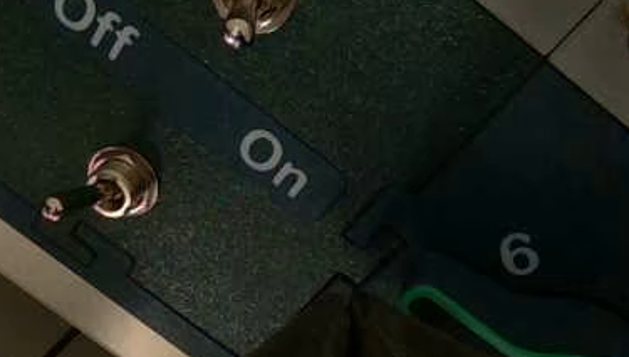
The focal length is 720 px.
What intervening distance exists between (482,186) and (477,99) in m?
0.018

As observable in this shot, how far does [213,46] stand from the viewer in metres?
0.141

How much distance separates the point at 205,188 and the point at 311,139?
0.027 metres

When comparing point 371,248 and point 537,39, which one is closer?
point 537,39

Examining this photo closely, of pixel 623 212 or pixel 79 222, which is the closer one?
pixel 623 212

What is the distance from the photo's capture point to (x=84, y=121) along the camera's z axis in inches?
6.10

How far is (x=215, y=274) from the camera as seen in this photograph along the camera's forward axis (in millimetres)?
165

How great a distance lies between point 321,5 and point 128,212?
62mm

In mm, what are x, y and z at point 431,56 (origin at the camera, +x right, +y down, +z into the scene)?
(22, -23, 132)

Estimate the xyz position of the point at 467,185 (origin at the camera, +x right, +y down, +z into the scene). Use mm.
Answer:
(30, 1, 142)

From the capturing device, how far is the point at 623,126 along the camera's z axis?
13.0 cm

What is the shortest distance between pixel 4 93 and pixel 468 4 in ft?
0.331

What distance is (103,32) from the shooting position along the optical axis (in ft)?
0.477

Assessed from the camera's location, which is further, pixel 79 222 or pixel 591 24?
pixel 79 222

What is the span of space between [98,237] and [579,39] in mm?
114

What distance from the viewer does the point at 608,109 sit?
12.9 cm

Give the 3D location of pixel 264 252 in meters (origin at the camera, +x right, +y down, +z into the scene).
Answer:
(-0.011, 0.017, 0.159)

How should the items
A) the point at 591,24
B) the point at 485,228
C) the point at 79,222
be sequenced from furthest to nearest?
the point at 79,222
the point at 485,228
the point at 591,24

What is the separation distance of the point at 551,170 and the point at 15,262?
0.769 feet

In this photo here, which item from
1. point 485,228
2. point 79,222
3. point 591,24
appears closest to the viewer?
point 591,24

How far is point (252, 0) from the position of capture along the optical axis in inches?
5.16

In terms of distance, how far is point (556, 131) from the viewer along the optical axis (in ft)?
0.437

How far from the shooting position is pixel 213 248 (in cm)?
16.2
